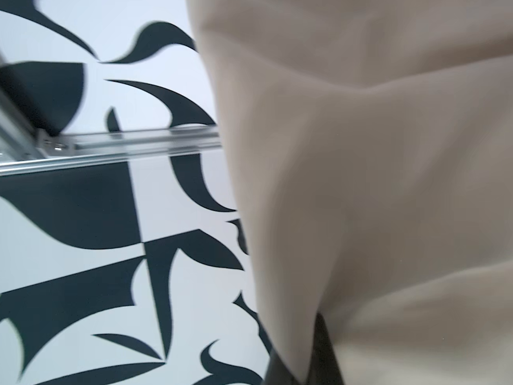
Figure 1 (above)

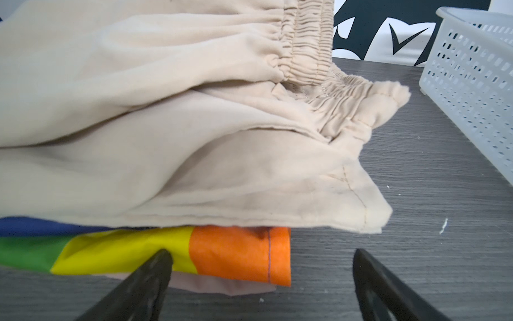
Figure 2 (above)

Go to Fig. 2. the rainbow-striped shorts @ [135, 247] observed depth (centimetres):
8.9
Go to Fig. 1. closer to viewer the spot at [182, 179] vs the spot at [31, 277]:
spot at [31, 277]
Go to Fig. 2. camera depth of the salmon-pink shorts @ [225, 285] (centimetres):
14.1
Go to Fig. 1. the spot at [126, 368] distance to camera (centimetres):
40.5
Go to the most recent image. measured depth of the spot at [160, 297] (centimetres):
9.0
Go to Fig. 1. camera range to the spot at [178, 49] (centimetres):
32.3
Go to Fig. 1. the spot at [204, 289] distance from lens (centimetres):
45.6
